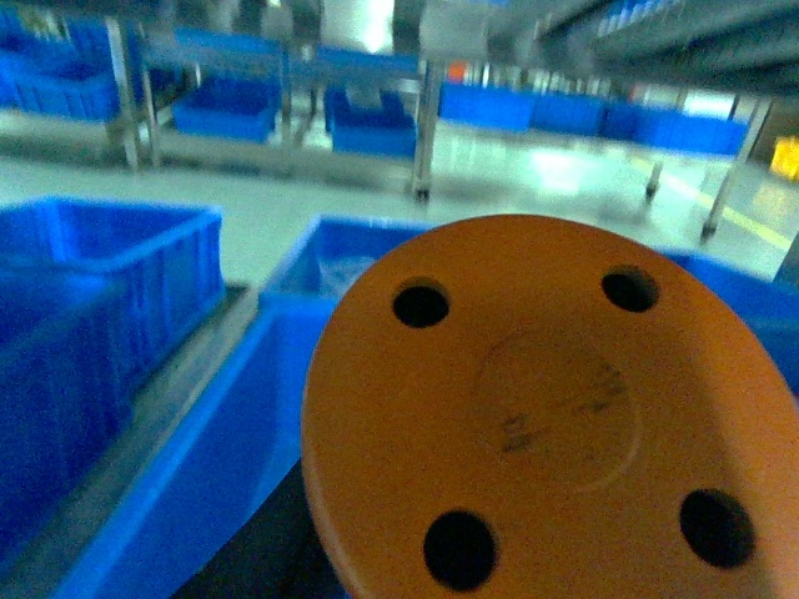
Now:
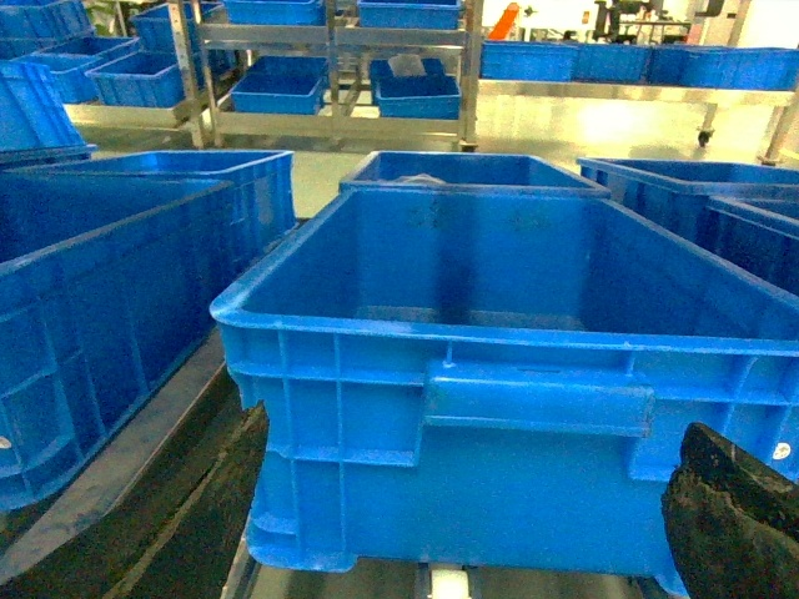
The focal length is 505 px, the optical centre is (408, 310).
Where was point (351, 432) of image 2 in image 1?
out of view
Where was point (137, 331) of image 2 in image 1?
out of view
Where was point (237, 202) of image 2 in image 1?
[138, 292]
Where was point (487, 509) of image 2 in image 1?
out of view
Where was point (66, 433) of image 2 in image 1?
out of view
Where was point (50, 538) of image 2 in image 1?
out of view
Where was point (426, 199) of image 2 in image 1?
hidden
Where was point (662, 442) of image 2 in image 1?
out of view
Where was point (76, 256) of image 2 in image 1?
out of view
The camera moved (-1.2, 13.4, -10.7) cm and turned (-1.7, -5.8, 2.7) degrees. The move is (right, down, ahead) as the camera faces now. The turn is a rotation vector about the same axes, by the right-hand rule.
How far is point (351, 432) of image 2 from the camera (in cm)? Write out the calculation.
Same point in image 1: out of view, so can't triangulate
Estimated depth: about 25.9 cm
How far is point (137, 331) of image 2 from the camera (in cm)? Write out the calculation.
Same point in image 1: out of view, so can't triangulate
Estimated depth: about 44.4 cm
